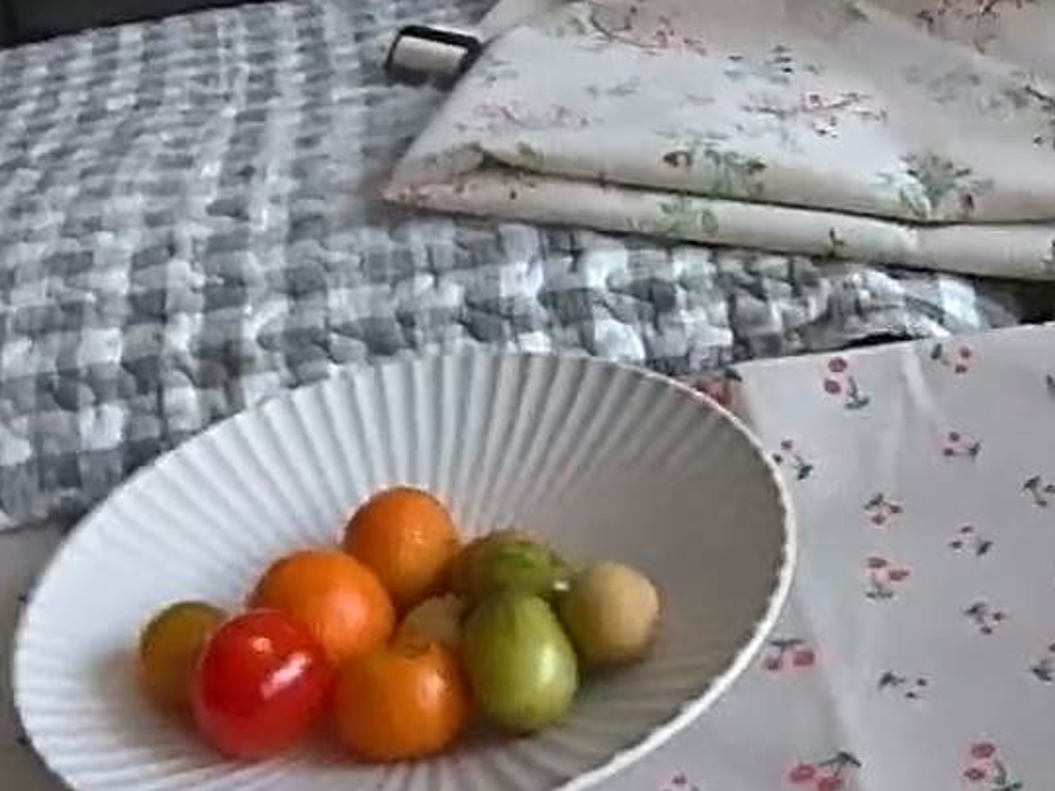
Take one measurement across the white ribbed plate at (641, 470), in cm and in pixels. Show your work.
Actual size: about 21.3 cm
Opposite edges: (34, 745), (769, 465)
Apparent size = sqrt((769 - 34)^2 + (745 - 465)^2) = 787 px
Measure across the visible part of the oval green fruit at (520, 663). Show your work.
Actual size: about 3.4 cm
Opposite edges: (503, 595), (537, 728)
Apparent size = sqrt((537 - 503)^2 + (728 - 595)^2) = 137 px
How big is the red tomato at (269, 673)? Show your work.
Actual size: about 3.7 cm
Opposite edges: (205, 737), (308, 635)
Apparent size = sqrt((308 - 205)^2 + (737 - 635)^2) = 145 px
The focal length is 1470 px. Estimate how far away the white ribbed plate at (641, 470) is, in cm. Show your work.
Depth = focal length * actual size / apparent size = 1470 * 21.3 / 787 = 39.8 cm
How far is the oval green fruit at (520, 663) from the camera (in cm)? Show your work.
Depth = focal length * actual size / apparent size = 1470 * 3.4 / 137 = 36.5 cm
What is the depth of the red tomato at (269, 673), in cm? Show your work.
Depth = focal length * actual size / apparent size = 1470 * 3.7 / 145 = 37.5 cm
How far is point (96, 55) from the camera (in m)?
0.874
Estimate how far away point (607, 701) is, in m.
0.358
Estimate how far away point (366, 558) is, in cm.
41.8
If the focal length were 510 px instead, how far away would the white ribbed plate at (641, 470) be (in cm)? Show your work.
Depth = focal length * actual size / apparent size = 510 * 21.3 / 787 = 13.8 cm
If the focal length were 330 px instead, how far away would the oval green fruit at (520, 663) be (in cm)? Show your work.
Depth = focal length * actual size / apparent size = 330 * 3.4 / 137 = 8.2 cm
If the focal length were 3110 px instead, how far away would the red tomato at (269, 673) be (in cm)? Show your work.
Depth = focal length * actual size / apparent size = 3110 * 3.7 / 145 = 79.4 cm
